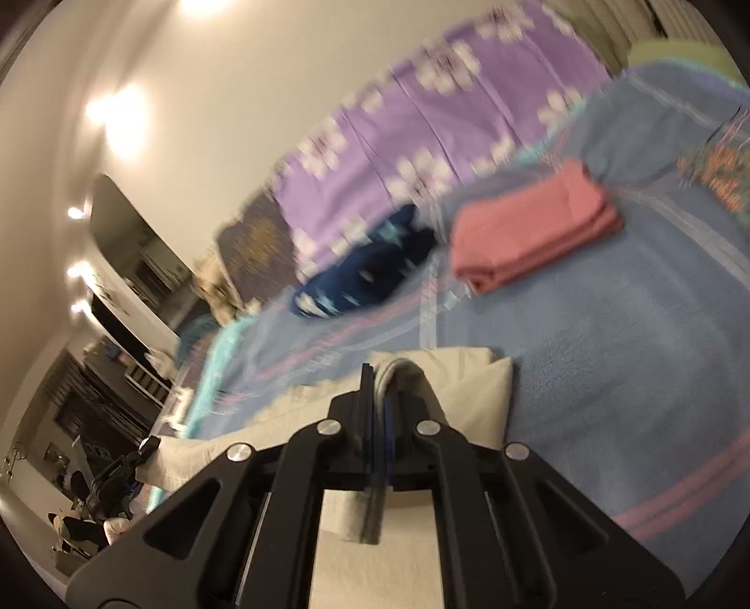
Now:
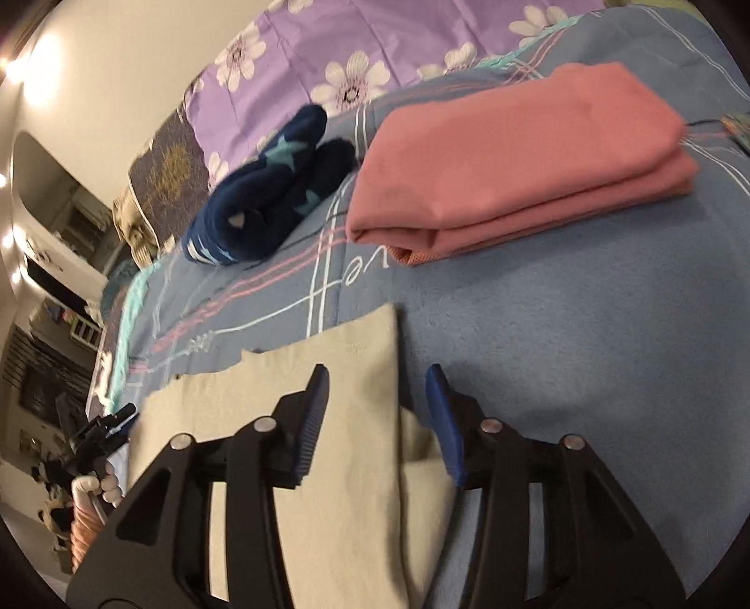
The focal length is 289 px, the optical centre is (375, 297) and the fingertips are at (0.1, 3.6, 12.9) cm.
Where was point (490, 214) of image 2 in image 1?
[519, 259]
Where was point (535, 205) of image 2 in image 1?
[539, 251]
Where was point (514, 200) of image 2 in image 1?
[530, 250]
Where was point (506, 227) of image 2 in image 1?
[527, 265]
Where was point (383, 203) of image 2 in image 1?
[467, 259]
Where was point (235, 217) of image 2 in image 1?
[364, 274]
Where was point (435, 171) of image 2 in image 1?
[492, 243]
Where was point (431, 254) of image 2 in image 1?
[492, 284]
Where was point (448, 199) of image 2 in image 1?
[499, 254]
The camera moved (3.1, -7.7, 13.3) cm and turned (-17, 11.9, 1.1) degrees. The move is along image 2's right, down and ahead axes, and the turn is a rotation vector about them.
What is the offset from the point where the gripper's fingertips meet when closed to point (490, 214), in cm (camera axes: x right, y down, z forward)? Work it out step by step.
Same point in image 1: (519, 259)
Lens distortion: small
With the camera's turn undone = (519, 259) rotated by (17, -11.9, -1.1) degrees = (457, 170)
Disparity in y = 170 - 214 = -44 px
Pixels from centre = 170 - 297 = -127 px
Depth = (focal length · move down - pixels from centre · move ahead) / disparity = (289 · (-7.7) - (-127) · 13.3) / (-44) = (-2225.3 - (-1689.1)) / (-44) = -536.2 / (-44) = 12.2 cm
Right of the camera ≈ 5.3 cm
Down from the camera ≈ -3.9 cm
Offset = (right, down, depth) - fingertips = (5.3, -3.9, 12.2) - (0.1, 3.6, 12.9) = (5.2, -7.5, -0.7) cm
If I closed now, would that point be between the fingertips? no
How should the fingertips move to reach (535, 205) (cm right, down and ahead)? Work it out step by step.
Same point in image 1: (539, 251)
Lens distortion: too large to triangulate
Depth by eye ≈ 11.1 cm
Right of the camera ≈ 7.2 cm
Down from the camera ≈ -4.1 cm
Offset = (right, down, depth) - fingertips = (7.2, -4.1, 11.1) - (0.1, 3.6, 12.9) = (7.1, -7.7, -1.8) cm
If I closed now, would that point be between the fingertips? no
